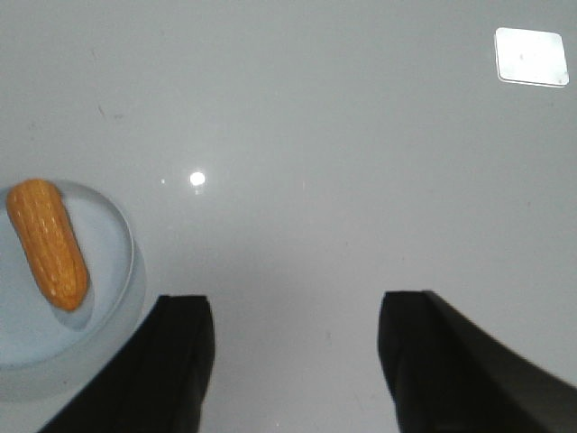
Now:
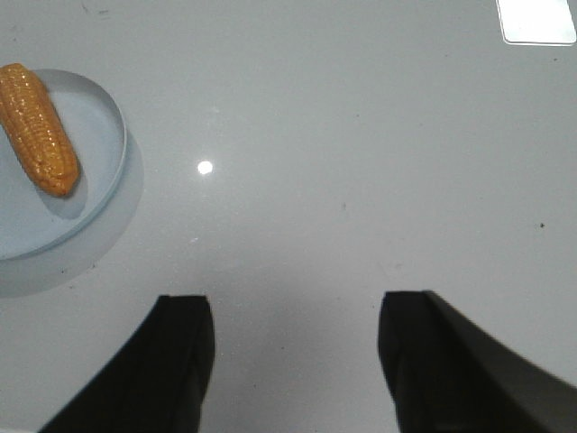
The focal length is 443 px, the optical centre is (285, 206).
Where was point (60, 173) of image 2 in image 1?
[72, 292]
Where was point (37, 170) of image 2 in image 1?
[51, 290]
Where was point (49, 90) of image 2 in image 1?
[62, 196]
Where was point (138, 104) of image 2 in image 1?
[145, 215]
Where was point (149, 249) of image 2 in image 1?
hidden
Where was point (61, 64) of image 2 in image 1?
[76, 168]
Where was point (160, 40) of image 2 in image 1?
[169, 151]
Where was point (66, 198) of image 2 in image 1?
[74, 310]
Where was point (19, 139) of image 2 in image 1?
[36, 259]
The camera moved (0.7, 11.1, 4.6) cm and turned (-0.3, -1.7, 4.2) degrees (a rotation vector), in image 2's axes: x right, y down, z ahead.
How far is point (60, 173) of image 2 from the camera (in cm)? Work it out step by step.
In image 1: (72, 292)
Lens distortion: small
Corrected for the turn = (72, 292) rotated by (0.3, 1.7, -4.2) degrees = (95, 303)
Parallax in y = 303 − 173 = 130 px
Pixels from centre = 303 − 206 = 97 px
Depth = (focal length × move down − pixels from centre × move ahead) ÷ parallax = (443 × 11.1 − 97 × 4.6) ÷ 130 = (4917.3 − 446.2) ÷ 130 = 4471.1 ÷ 130 = 34.4 cm
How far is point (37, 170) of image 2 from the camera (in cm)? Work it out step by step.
In image 1: (51, 290)
Lens distortion: small
Corrected for the turn = (51, 290) rotated by (0.3, 1.7, -4.2) degrees = (74, 303)
Parallax in y = 303 − 170 = 133 px
Pixels from centre = 303 − 206 = 97 px
Depth = (focal length × move down − pixels from centre × move ahead) ÷ parallax = (443 × 11.1 − 97 × 4.6) ÷ 133 = (4917.3 − 446.2) ÷ 133 = 4471.1 ÷ 133 = 33.6 cm
